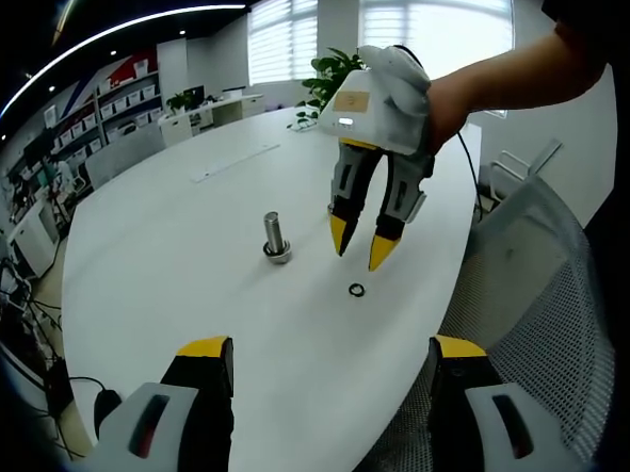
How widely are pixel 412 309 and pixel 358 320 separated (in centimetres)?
6.4

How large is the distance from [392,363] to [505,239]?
9.60 inches

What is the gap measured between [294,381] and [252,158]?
0.58 metres

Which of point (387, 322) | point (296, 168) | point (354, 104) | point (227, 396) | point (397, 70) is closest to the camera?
point (227, 396)

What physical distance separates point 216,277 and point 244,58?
4.44 meters

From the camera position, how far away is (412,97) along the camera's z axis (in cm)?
10.5

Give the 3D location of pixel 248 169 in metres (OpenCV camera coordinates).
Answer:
(-0.165, -0.165, 0.531)

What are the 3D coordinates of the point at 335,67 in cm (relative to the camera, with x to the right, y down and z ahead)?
(7.4, -68.9, 73.4)

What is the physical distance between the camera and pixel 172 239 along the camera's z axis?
0.34 meters

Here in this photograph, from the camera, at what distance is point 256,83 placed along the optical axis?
3283 mm

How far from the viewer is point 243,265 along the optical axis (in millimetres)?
287

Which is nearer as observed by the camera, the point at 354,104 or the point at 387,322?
the point at 354,104

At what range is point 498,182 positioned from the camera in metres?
1.09

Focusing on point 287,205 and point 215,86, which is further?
point 215,86

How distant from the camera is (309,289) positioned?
0.843ft

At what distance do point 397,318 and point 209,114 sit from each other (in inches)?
122.03

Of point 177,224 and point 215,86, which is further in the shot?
point 215,86

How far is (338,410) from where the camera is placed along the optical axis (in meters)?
0.15

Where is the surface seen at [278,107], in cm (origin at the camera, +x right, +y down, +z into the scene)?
(-62.5, -217.1, 333.2)

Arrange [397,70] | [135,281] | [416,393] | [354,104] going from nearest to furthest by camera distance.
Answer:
[397,70], [354,104], [416,393], [135,281]

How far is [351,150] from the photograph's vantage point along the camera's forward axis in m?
0.20

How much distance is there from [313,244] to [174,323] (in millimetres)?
214

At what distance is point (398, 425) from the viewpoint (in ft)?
0.45
